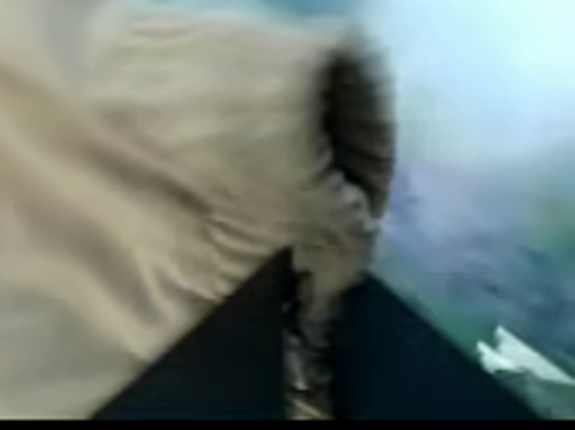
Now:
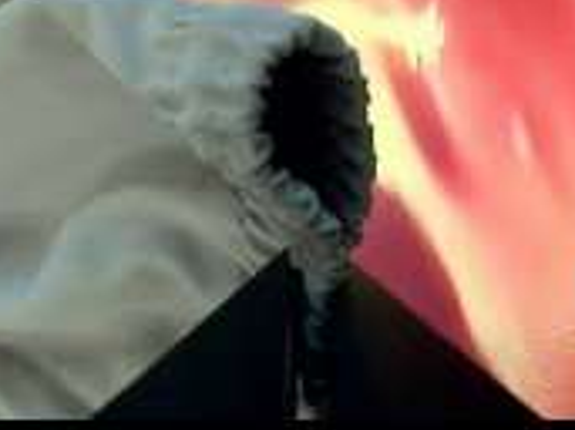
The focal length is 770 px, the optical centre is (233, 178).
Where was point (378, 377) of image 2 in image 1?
on the gripper
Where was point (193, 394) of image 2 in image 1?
on the gripper
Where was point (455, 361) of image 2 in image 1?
on the gripper
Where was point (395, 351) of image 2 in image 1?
on the gripper
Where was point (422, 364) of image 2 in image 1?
on the gripper
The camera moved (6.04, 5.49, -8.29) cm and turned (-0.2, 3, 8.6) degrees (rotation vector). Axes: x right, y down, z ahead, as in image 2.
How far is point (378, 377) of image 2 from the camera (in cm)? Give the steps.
Match in image 1: it moves with the camera, so can't triangulate
Estimated depth ≈ 11.1 cm
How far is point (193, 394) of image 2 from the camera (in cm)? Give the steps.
Match in image 1: it moves with the camera, so can't triangulate
Estimated depth ≈ 10.4 cm
